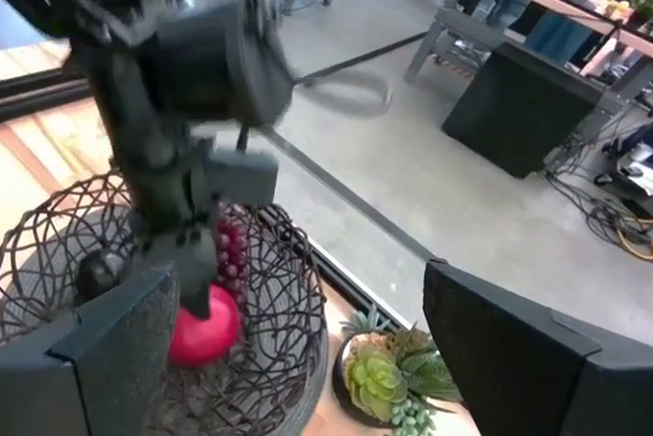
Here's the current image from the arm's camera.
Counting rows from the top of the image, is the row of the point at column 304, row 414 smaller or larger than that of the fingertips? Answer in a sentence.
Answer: The row number is larger for the point at column 304, row 414.
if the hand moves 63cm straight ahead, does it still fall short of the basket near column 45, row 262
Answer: no
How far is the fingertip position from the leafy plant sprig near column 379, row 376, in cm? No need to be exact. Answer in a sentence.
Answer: That's about 32cm.
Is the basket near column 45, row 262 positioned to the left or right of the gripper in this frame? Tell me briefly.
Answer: Left, I think.
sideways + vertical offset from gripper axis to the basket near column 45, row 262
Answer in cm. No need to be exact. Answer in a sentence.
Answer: It's 28cm left and 15cm down.
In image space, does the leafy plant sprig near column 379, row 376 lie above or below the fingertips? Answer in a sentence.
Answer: In the picture, the leafy plant sprig near column 379, row 376 is below the fingertips.
